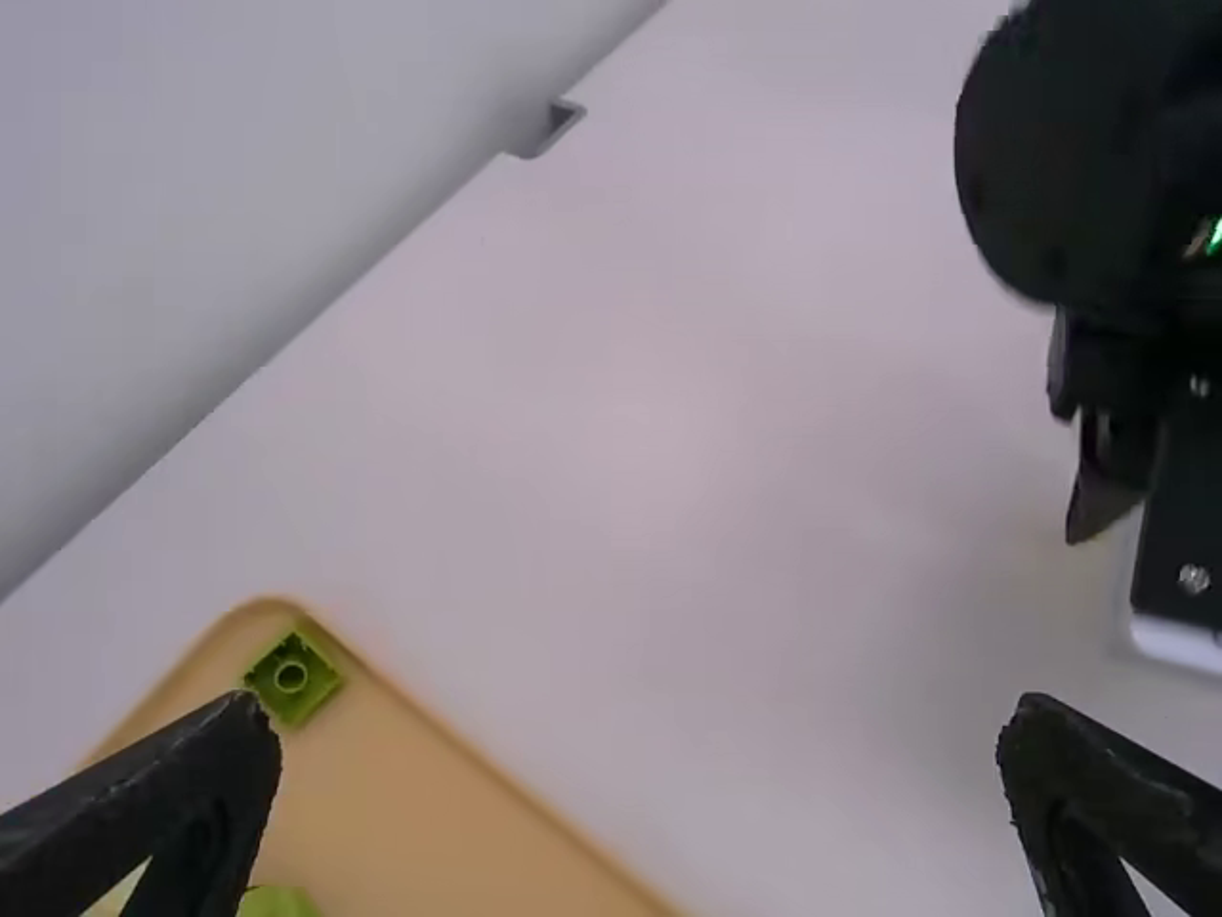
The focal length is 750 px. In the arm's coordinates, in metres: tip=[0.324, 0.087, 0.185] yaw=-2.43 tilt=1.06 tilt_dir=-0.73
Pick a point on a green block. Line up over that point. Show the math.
Green block: at (291, 679)
Spot straight below the gripper: (761, 880)
Offset right in the image ~ -0.200 m
Offset up in the image ~ 0.082 m
Image right, in the arm's axes = (cos(yaw), sin(yaw)) = (cos(-2.43), sin(-2.43)) = (-0.757, -0.653)
Image up, in the arm's axes = (-sin(yaw), cos(yaw)) = (0.653, -0.757)
Move = offset right * image right + offset up * image up = -0.200 * (-0.757, -0.653) + 0.082 * (0.653, -0.757) = (0.205, 0.069) m
New position = tip + move = (0.324, 0.087) + (0.205, 0.069) = (0.529, 0.156) m
Distance to move = sqrt(0.205**2 + 0.069**2) = 0.216 m
Lined up to begin with (within 0.02 m)? 0.216 >= 0.02, so no
